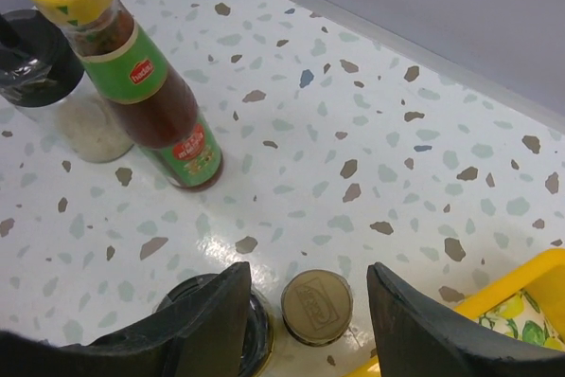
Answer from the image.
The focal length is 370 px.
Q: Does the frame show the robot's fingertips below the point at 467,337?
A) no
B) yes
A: A
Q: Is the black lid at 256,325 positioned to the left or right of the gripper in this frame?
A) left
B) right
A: A
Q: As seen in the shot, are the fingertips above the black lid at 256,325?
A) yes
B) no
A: A
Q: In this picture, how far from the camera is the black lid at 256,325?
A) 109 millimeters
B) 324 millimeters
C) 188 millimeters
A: C
